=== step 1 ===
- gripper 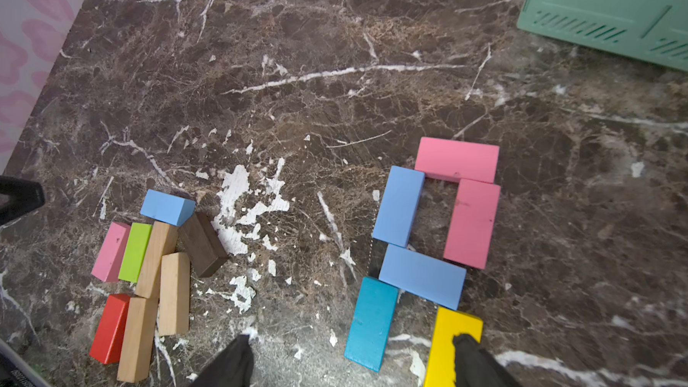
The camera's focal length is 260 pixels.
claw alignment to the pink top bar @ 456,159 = 3.3 inches to the right / 1.0 inches up
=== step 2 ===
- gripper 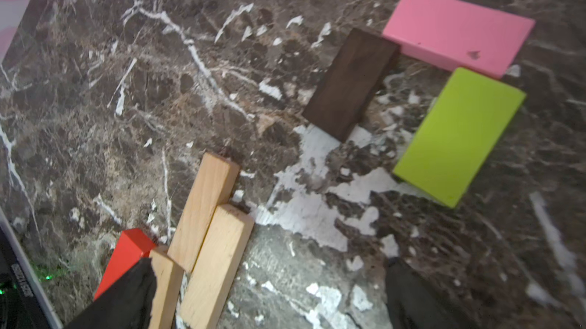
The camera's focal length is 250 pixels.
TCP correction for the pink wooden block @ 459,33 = 3.8 inches to the right / 2.9 inches up
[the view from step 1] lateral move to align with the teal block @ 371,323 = 0.6 inches to the right
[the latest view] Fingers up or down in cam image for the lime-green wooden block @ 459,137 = Up
